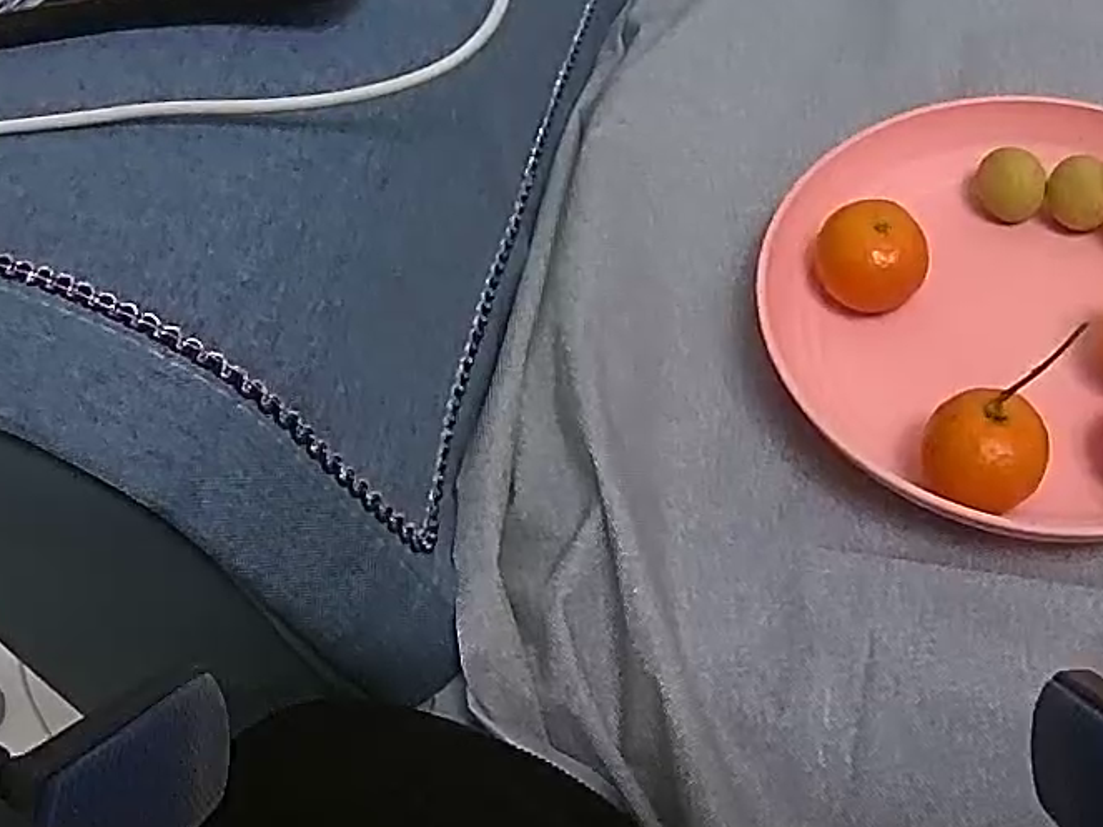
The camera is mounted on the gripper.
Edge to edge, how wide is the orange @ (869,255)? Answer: About 1.6 inches
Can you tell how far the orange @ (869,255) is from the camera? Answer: About 16.2 inches
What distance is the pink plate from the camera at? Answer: About 16.8 inches
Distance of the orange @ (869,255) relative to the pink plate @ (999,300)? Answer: About 2.1 inches
